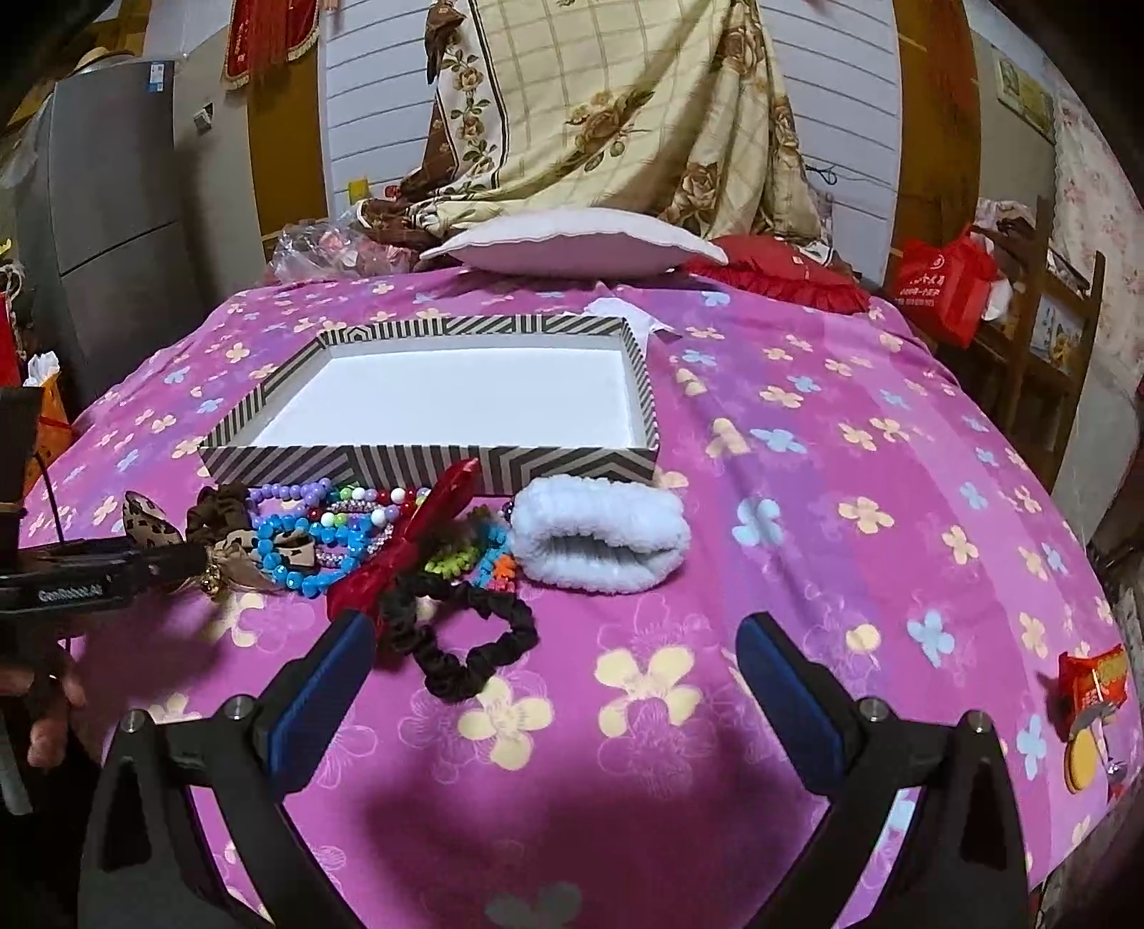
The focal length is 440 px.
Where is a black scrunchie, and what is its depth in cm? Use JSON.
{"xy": [455, 682], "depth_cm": 15.8}
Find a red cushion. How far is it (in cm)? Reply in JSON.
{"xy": [764, 266], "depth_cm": 61.1}
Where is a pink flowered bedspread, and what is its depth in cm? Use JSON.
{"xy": [613, 782], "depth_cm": 13.7}
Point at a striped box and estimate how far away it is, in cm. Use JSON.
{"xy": [379, 466], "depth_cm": 24.8}
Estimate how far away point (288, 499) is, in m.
0.26
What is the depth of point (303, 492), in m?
0.26
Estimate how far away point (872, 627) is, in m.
0.18
